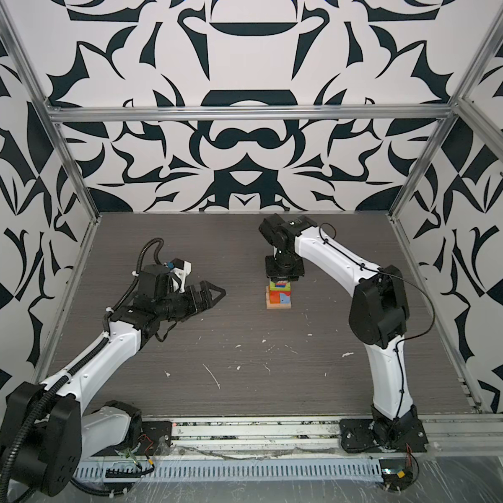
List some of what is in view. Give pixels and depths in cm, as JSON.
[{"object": "red arch wood block", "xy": [275, 296], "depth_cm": 97.1}, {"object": "green flat wood block", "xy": [273, 286], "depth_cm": 94.1}]
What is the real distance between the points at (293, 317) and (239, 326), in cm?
16.6
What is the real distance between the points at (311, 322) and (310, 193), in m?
0.515
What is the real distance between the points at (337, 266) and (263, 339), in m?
0.400
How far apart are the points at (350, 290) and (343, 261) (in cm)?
5.5
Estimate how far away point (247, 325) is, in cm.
94.7
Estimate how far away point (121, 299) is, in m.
0.663
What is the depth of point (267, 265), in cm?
86.5
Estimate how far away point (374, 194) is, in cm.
121.6
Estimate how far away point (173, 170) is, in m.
1.139
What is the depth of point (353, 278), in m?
0.573
